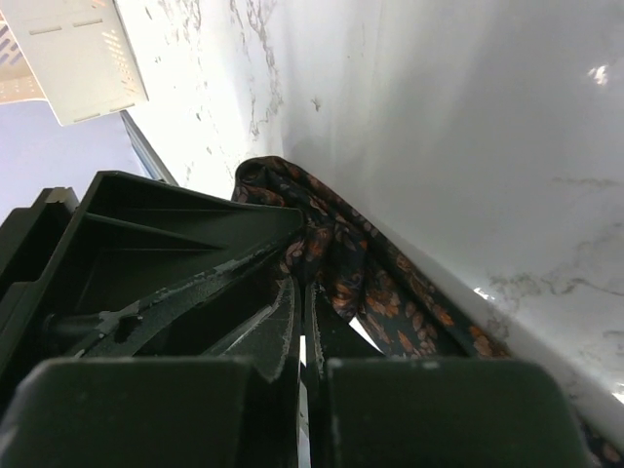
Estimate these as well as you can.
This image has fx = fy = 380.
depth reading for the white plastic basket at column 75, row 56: 35.5 cm
